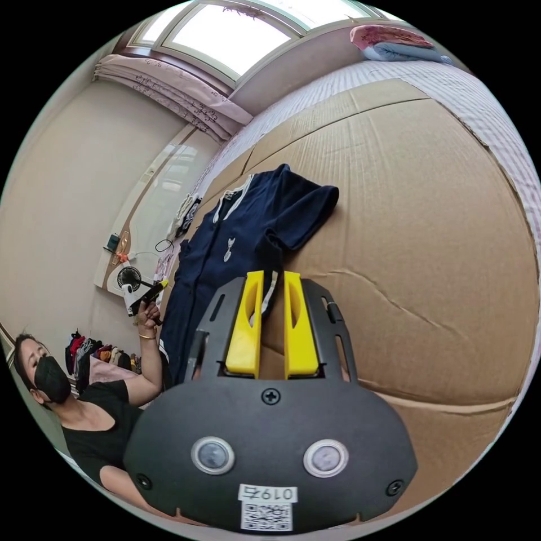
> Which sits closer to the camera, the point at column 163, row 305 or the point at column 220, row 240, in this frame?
the point at column 220, row 240
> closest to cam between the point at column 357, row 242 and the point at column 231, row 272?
the point at column 357, row 242
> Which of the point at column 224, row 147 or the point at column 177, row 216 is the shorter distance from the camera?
the point at column 177, row 216
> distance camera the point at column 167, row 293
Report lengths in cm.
~84.5 centimetres
